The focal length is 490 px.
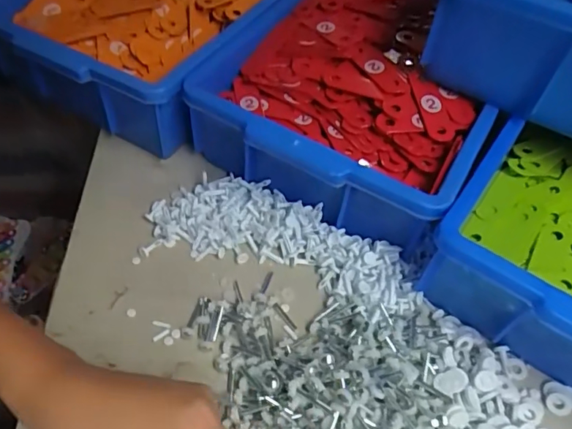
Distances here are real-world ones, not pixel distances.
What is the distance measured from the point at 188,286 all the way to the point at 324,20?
29.7 cm

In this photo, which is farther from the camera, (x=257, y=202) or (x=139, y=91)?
(x=257, y=202)

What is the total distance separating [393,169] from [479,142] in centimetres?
7.0

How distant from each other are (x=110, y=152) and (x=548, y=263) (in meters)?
0.401

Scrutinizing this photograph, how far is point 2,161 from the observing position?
1.027 m

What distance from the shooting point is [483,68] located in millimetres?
408

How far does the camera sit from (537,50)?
370mm

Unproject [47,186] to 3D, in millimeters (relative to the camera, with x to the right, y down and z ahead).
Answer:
(-548, -64, 1075)

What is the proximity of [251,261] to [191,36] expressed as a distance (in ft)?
0.770

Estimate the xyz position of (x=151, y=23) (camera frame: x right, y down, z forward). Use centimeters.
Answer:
(-13.7, -19.4, 48.0)

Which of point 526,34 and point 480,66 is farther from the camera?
point 480,66

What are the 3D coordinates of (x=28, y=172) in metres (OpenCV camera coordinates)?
(-0.578, -0.095, 1.047)

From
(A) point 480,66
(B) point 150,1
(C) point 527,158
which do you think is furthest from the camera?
(B) point 150,1

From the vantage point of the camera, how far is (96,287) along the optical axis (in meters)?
0.392

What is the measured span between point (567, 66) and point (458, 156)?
94 mm

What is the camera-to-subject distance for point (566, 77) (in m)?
0.368

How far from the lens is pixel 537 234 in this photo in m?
0.411

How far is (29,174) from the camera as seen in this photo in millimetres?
1050

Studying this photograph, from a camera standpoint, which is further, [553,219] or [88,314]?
[553,219]

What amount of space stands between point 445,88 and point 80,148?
787mm

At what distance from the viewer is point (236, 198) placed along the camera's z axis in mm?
443

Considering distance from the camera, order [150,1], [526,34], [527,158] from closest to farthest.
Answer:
[526,34] → [527,158] → [150,1]

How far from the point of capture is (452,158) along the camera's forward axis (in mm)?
392
